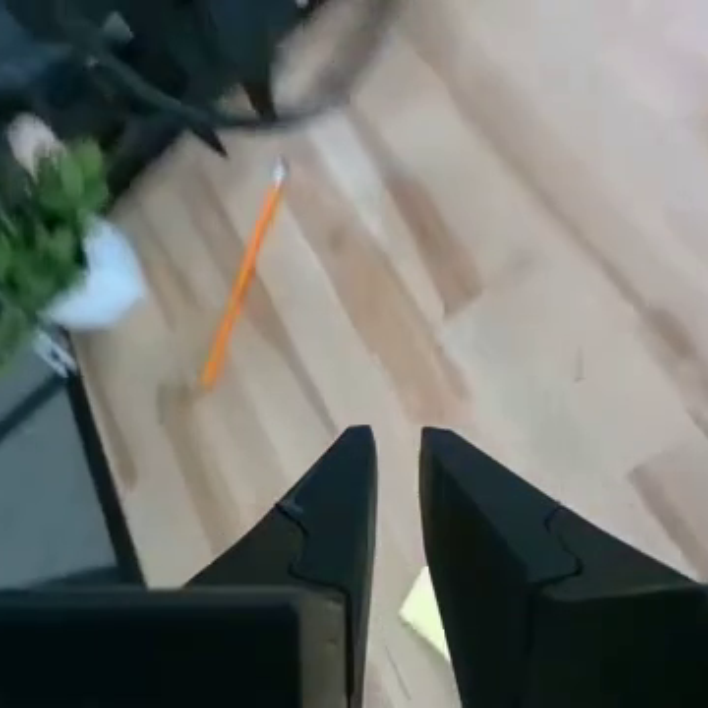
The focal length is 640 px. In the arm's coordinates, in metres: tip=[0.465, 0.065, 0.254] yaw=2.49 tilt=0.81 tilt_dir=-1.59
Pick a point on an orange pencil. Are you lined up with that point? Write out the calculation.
Orange pencil: at (213, 366)
Spot straight below the gripper: (638, 504)
Error right in the image ≈ -0.279 m
Error up in the image ≈ 0.103 m
Image right, in the arm's axes = (cos(yaw), sin(yaw)) = (cos(2.49), sin(2.49)) = (-0.795, 0.606)
Image up, in the arm's axes = (-sin(yaw), cos(yaw)) = (-0.606, -0.795)
Move = error right × image right + error up × image up = -0.279 × (-0.795, 0.606) + 0.103 × (-0.606, -0.795) = (0.159, -0.251) m
Goal = tip + move = (0.465, 0.065) + (0.159, -0.251) = (0.624, -0.186) m
Length of the move = √(0.159² + (-0.251)²) = 0.297 m
Lined up (within 0.02 m)? 0.297 ≥ 0.02, so no
